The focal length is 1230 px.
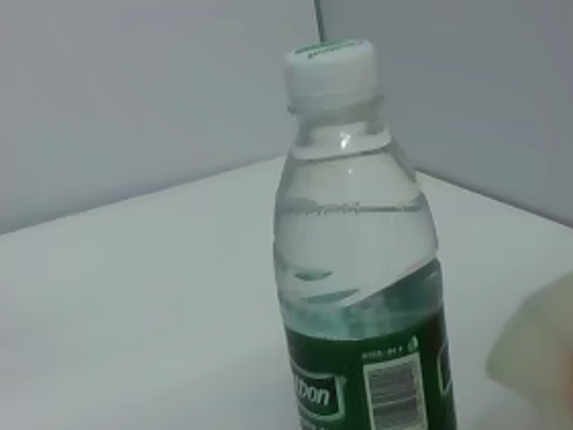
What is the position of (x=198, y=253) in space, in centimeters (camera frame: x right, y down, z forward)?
(-5.5, 2.4, 77.4)

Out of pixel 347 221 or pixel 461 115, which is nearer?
pixel 347 221

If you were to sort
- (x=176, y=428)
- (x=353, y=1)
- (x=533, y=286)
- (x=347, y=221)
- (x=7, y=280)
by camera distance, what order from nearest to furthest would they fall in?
(x=347, y=221)
(x=176, y=428)
(x=533, y=286)
(x=7, y=280)
(x=353, y=1)

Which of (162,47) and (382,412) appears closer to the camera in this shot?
(382,412)

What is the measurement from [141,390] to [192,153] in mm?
346

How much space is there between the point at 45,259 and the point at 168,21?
0.201 meters

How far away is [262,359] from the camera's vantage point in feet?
2.024

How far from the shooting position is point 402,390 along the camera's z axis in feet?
1.435

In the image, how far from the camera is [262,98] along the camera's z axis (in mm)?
936

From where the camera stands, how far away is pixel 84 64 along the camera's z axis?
2.859 feet

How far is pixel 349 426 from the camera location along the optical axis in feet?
1.453

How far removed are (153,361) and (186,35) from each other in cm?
33.5

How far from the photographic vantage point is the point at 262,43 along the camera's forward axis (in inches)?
36.37

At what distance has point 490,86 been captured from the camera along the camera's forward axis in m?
0.760

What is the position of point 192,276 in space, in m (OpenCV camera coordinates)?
(-0.056, 0.037, 0.741)

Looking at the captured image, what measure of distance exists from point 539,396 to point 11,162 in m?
0.516

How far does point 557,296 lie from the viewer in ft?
1.660
